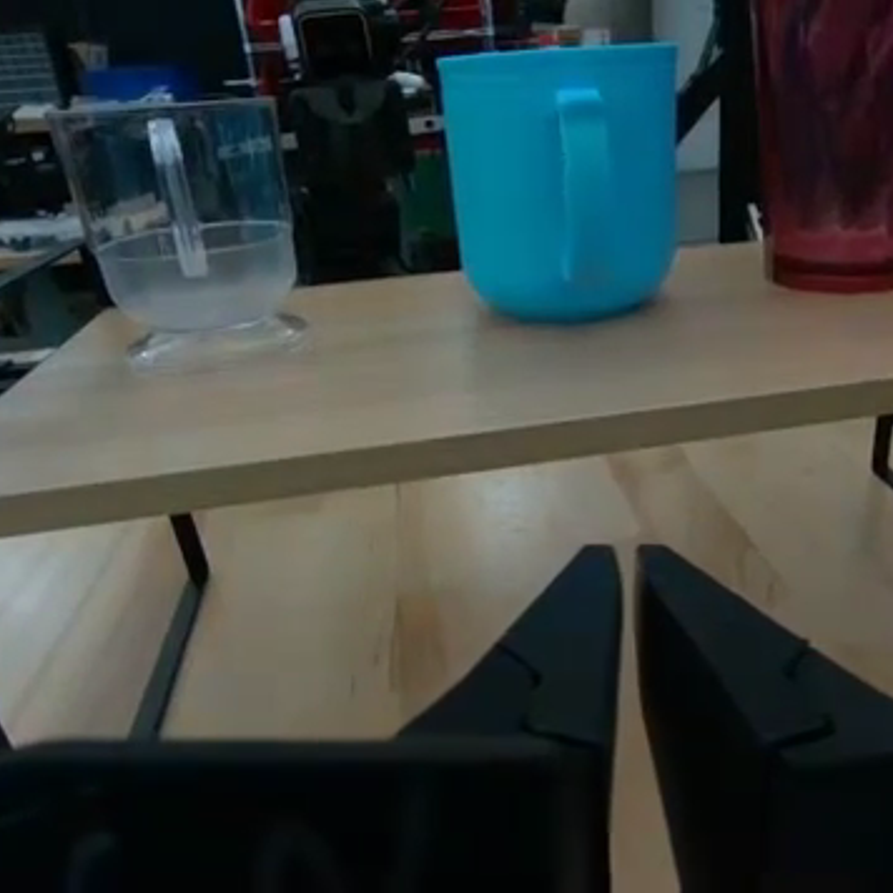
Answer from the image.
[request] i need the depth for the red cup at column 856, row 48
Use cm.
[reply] 29.1
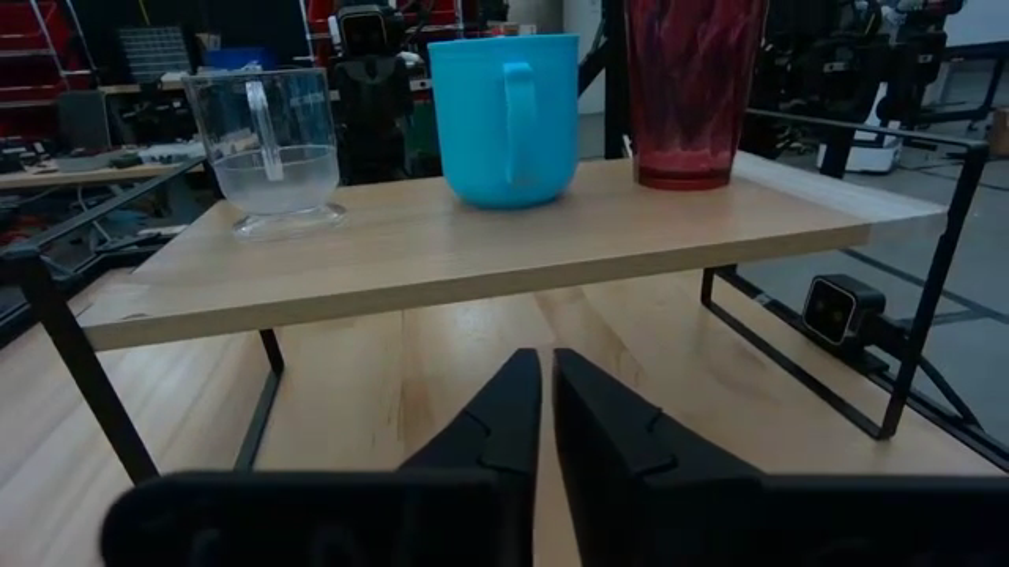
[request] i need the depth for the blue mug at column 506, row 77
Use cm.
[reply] 24.7
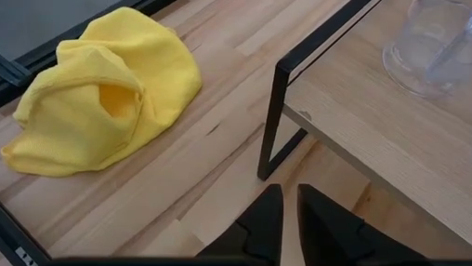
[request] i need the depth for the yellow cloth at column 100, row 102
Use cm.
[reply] 29.6
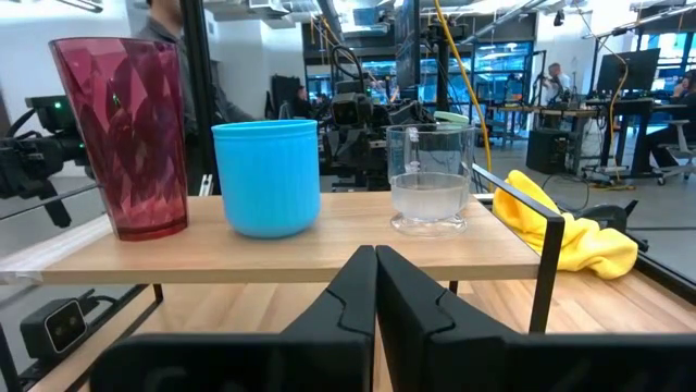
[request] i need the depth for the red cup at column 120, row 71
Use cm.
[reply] 25.1
